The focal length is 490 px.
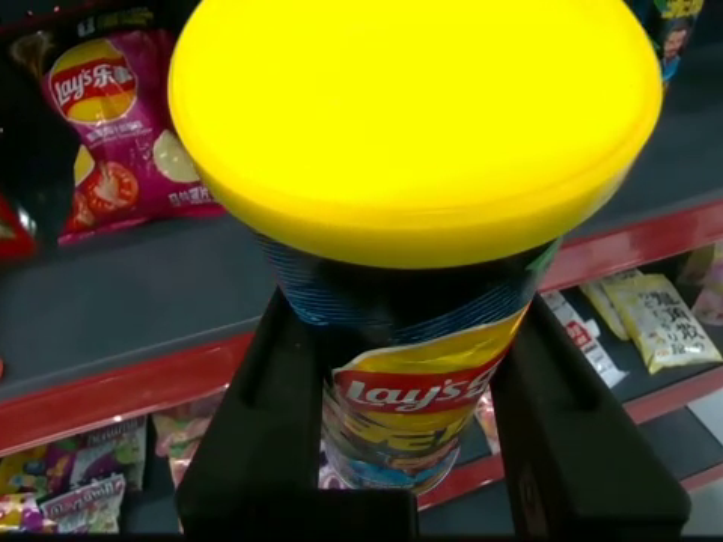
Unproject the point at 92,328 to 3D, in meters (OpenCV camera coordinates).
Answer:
(-0.206, 0.045, 0.373)

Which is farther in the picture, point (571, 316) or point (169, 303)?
point (571, 316)

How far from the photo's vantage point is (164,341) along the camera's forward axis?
0.356 metres

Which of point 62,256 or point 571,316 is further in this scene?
point 571,316

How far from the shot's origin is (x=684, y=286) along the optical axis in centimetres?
88.0

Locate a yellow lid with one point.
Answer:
(411, 113)

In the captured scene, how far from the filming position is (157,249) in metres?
0.442

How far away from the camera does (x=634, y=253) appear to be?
0.433 metres

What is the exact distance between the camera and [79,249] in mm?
453

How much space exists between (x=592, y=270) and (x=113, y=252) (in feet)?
1.407

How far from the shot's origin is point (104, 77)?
42.0 centimetres

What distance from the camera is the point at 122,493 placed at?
67.1cm

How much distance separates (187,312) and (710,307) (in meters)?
0.885

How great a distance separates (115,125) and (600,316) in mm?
812

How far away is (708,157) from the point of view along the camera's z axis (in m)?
0.484

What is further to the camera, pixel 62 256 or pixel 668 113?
pixel 668 113

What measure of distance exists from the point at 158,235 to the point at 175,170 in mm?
62

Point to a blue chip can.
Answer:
[411, 407]

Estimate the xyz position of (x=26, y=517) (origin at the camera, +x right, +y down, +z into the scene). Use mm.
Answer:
(-464, 341, 668)
